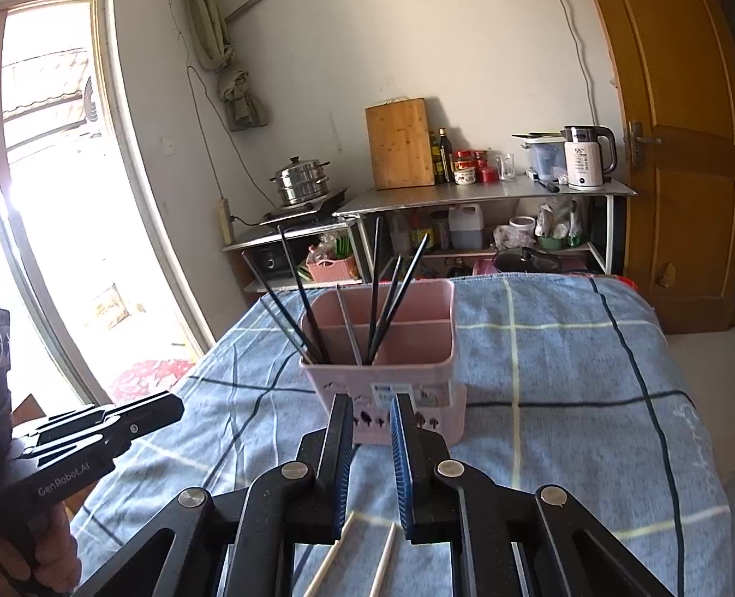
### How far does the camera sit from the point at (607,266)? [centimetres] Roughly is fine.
Its depth is about 106 cm.

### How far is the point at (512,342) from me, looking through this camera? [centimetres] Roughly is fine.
Its depth is about 42 cm.

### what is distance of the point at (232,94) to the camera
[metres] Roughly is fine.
The camera is 1.49 m from the point at (232,94).

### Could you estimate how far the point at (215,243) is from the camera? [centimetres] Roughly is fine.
Close to 154 cm.

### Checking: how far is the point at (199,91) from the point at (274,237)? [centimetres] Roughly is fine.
That's roughly 93 cm.

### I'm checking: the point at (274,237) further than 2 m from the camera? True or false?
False.

